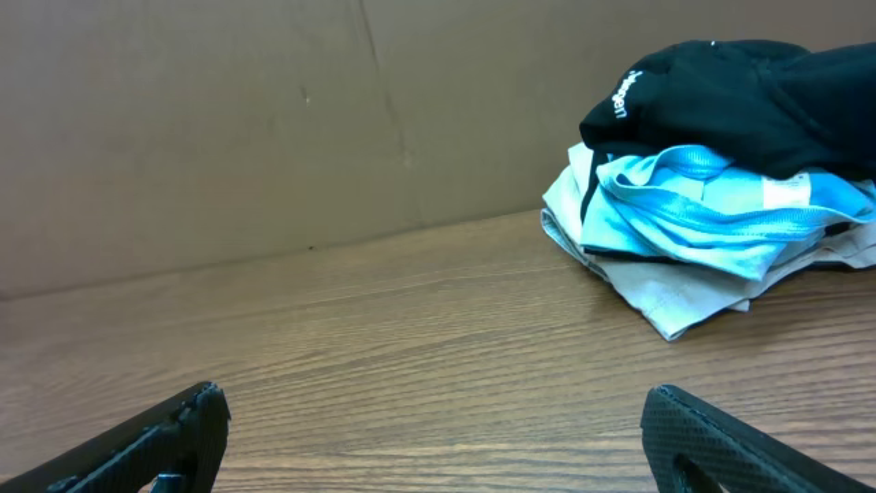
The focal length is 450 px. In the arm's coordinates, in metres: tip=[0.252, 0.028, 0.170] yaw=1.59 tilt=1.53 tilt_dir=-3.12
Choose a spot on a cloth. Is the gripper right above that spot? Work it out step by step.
Cloth: at (682, 207)
Where the gripper would land: below the picture
Offset right in the picture ≈ 0.164 m
Offset up in the picture ≈ 0.231 m
Picture right, in the arm's axes = (cos(yaw), sin(yaw)) = (cos(1.59), sin(1.59)) = (-0.019, 1.000)
Picture up, in the arm's axes = (-sin(yaw), cos(yaw)) = (-1.000, -0.019)
Move = offset right × picture right + offset up × picture up = 0.164 × (-0.019, 1.000) + 0.231 × (-1.000, -0.019) = (-0.234, 0.160) m
Target = tip + move = (0.252, 0.028) + (-0.234, 0.160) = (0.018, 0.188) m
Distance to move = √((-0.234)² + 0.160²) = 0.283 m
Lined up (within 0.02 m)? 0.283 ≥ 0.02, so no
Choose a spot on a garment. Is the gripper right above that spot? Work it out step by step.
Garment: at (761, 100)
Where the gripper would land: below the picture
Offset right in the picture ≈ 0.225 m
Offset up in the picture ≈ 0.247 m
Picture right, in the arm's axes = (cos(yaw), sin(yaw)) = (cos(1.59), sin(1.59)) = (-0.019, 1.000)
Picture up, in the arm's axes = (-sin(yaw), cos(yaw)) = (-1.000, -0.019)
Move = offset right × picture right + offset up × picture up = 0.225 × (-0.019, 1.000) + 0.247 × (-1.000, -0.019) = (-0.251, 0.220) m
Target = tip + move = (0.252, 0.028) + (-0.251, 0.220) = (0.001, 0.248) m
Distance to move = √((-0.251)² + 0.220²) = 0.334 m
Lined up (within 0.02 m)? 0.334 ≥ 0.02, so no
